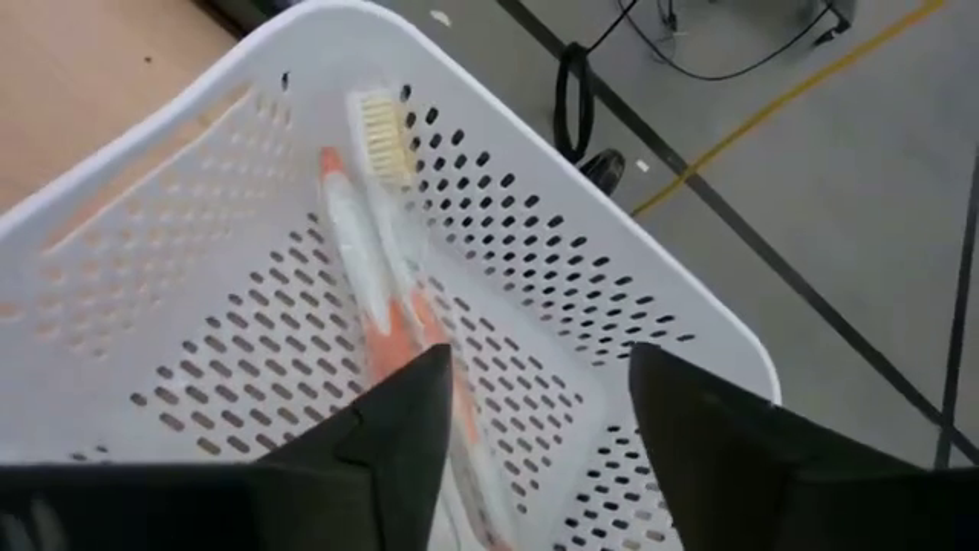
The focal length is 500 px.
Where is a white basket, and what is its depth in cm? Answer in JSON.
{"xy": [181, 329], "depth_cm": 17.0}
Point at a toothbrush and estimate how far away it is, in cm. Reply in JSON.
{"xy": [375, 109], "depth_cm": 15.2}
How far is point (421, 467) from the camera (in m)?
0.077
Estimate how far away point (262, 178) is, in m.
0.165
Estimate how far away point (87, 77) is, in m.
0.180
